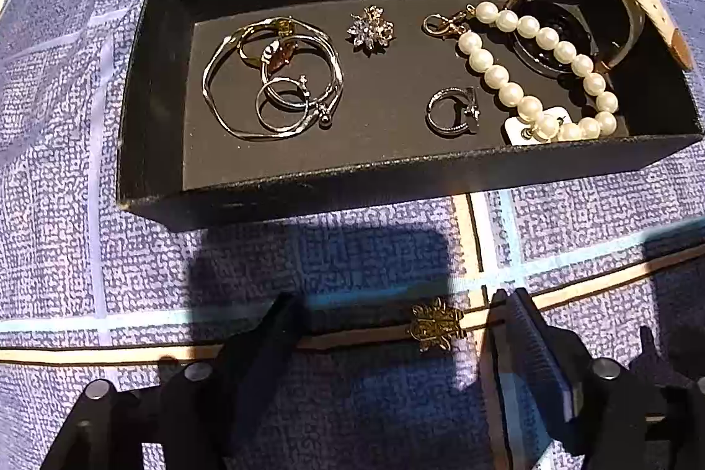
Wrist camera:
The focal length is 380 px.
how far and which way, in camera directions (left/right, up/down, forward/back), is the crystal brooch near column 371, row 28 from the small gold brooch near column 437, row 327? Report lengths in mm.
left: 24, then up: 108, then forward: 13
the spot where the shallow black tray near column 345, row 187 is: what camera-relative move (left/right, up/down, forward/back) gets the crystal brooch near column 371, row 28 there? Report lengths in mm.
left: 3, then down: 62, then back: 33
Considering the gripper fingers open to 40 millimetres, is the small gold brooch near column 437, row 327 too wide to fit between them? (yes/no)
No
